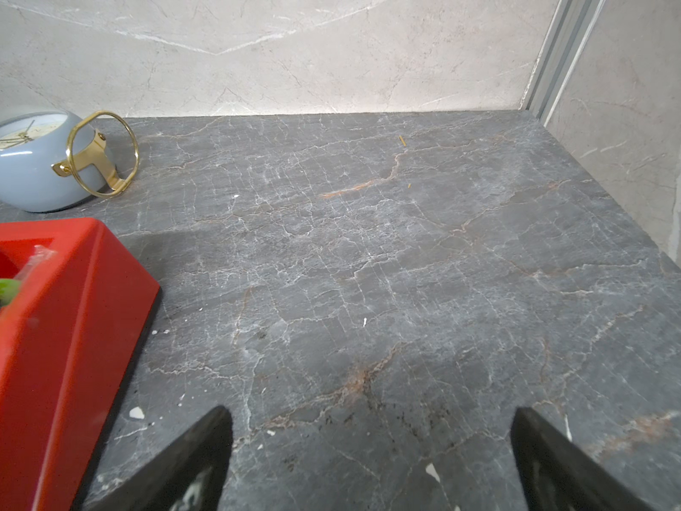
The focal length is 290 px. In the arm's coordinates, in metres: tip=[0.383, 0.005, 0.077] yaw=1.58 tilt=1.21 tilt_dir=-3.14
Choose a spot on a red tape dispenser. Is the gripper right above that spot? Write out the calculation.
Red tape dispenser: at (50, 354)
Where the gripper would land: (368, 461)
Gap right in the picture: about -0.135 m
Gap up in the picture: about 0.027 m
Picture right, in the arm's axes = (cos(yaw), sin(yaw)) = (cos(1.58), sin(1.58)) = (-0.009, 1.000)
Picture up, in the arm's axes = (-sin(yaw), cos(yaw)) = (-1.000, -0.009)
Move = gap right * picture right + gap up * picture up = -0.135 * (-0.009, 1.000) + 0.027 * (-1.000, -0.009) = (-0.026, -0.135) m
Target = tip + move = (0.383, 0.005) + (-0.026, -0.135) = (0.357, -0.130) m
Length of the move = sqrt((-0.026)^2 + (-0.135)^2) = 0.137 m
Lined up (within 0.02 m)? 0.137 >= 0.02, so no
